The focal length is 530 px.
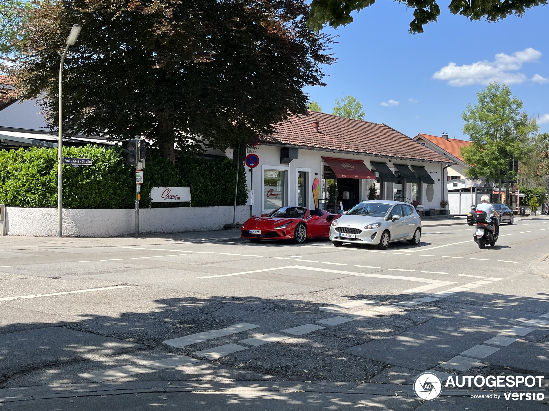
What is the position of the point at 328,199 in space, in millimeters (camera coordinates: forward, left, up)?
(33625, -3441, 356)

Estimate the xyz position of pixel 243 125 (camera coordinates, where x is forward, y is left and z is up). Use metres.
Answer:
(21.22, 1.24, 3.20)

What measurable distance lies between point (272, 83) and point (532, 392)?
16.0m

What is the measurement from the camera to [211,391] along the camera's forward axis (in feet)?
14.3

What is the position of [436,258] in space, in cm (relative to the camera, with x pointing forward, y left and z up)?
(1506, -459, -150)

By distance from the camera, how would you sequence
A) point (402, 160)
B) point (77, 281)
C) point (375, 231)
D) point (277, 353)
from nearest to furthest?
point (277, 353) → point (77, 281) → point (375, 231) → point (402, 160)

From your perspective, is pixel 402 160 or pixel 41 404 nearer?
pixel 41 404

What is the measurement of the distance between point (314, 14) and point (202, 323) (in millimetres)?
3909

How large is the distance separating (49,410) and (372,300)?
5.61 metres

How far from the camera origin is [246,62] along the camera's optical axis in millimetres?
19453

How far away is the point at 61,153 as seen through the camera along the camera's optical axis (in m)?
18.8

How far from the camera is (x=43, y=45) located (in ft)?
62.2

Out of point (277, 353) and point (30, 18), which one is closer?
point (277, 353)

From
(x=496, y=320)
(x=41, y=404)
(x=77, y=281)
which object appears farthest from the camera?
(x=77, y=281)

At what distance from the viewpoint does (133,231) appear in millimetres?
20859

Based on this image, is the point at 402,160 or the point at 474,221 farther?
the point at 402,160

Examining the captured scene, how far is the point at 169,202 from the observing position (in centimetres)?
2228

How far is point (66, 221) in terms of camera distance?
1922cm

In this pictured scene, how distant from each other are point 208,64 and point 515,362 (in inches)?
635

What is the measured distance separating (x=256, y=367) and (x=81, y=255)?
10.4m

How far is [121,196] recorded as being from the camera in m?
20.2

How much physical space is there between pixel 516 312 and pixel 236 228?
17.1m

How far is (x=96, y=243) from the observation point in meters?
17.4
